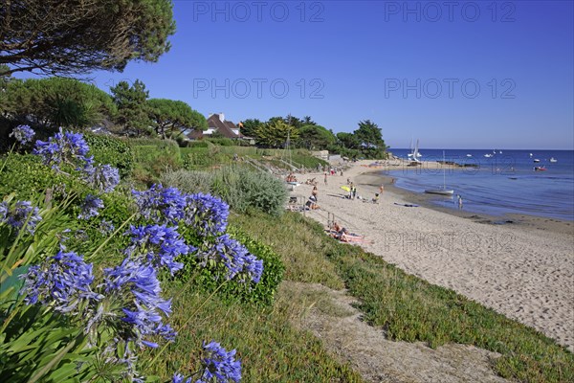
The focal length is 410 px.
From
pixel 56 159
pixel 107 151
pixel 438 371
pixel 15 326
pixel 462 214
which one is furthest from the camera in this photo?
pixel 462 214

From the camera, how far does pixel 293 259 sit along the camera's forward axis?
31.2 feet

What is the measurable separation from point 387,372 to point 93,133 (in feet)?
58.0

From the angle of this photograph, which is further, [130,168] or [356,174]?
[356,174]

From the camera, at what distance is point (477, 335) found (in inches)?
274

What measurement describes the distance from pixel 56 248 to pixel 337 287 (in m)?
6.40

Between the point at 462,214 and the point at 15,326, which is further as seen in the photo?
the point at 462,214

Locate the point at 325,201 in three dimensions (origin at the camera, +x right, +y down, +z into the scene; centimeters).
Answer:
(288, 75, 3080)

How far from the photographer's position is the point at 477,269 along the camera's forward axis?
15.2m

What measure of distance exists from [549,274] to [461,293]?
17.3 feet

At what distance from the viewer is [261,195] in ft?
47.4

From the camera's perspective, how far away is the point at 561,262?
16.8 meters

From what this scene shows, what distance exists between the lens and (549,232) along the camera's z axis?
23953mm

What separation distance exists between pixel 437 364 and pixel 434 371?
27cm

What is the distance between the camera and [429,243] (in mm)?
19125

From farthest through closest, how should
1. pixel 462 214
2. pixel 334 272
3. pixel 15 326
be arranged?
pixel 462 214, pixel 334 272, pixel 15 326

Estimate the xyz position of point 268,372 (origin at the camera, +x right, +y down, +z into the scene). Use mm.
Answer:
(-187, 1819, 4160)

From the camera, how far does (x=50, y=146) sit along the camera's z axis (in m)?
2.95

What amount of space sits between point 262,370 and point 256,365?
0.31 feet

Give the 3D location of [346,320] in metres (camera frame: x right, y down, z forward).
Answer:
(0.99, 2.13, 6.85)

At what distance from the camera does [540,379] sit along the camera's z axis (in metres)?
5.65

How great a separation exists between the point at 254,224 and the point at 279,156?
4733 cm

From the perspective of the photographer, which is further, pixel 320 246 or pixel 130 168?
pixel 130 168
